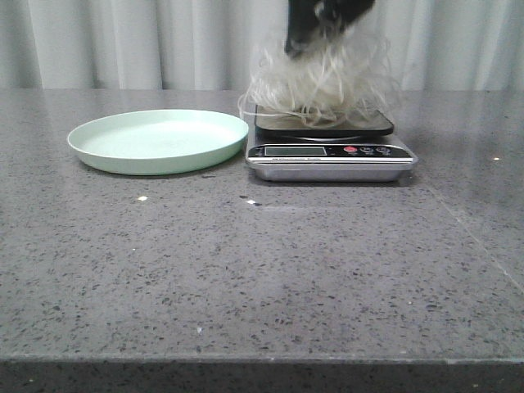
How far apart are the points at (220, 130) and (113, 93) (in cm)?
44.9
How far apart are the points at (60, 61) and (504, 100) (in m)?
0.873
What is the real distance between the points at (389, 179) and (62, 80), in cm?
67.5
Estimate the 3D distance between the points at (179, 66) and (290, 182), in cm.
55.2
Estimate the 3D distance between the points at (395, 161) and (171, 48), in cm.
60.2
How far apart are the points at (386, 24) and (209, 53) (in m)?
0.350
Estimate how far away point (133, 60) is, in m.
0.744
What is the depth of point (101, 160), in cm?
35.4
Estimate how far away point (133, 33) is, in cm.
72.4
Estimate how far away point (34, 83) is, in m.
0.842
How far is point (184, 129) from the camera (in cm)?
50.9
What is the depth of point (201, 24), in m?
0.718
